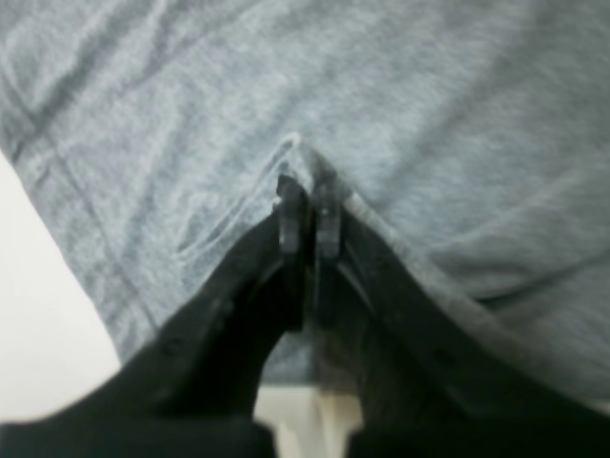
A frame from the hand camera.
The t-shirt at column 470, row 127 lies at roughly 0.156 meters from the camera.
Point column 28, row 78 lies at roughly 0.180 meters from the camera.
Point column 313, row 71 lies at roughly 0.164 meters from the camera.
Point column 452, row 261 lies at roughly 0.146 meters from the camera.
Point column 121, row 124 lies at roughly 0.174 meters from the camera.
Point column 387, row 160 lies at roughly 0.160 meters from the camera.
